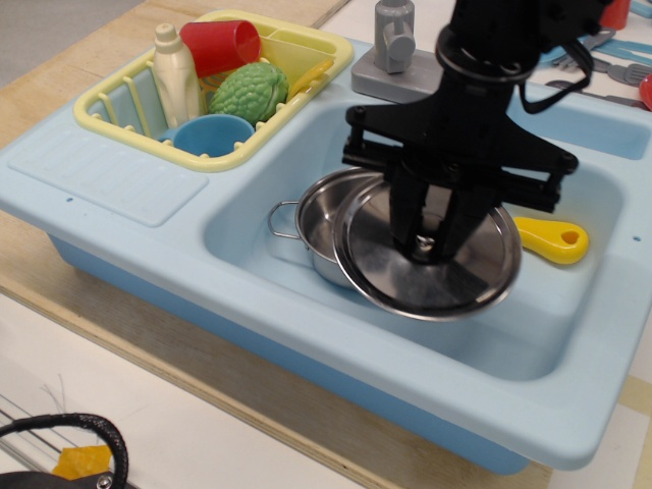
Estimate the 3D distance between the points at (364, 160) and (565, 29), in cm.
10.6
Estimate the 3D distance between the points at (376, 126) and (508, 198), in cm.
7.0
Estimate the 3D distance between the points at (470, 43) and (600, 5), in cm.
4.6
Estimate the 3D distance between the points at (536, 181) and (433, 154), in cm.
4.8
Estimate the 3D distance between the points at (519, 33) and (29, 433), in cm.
26.4
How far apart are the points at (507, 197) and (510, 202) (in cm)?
0.3
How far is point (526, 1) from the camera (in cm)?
20.8
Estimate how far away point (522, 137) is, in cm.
27.5
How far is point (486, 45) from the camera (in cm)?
22.3
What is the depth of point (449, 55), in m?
0.232
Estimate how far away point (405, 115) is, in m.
0.279
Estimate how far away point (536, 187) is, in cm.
28.0
